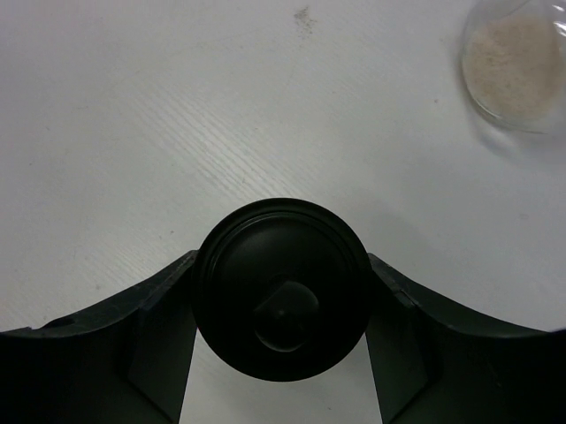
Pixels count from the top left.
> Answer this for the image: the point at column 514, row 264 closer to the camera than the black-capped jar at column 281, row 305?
no
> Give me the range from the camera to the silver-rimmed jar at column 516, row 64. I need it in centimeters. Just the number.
24.1
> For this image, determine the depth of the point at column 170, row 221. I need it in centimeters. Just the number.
22.9
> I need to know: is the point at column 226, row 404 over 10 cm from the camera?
yes
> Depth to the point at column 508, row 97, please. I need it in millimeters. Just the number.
239
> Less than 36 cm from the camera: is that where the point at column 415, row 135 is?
yes
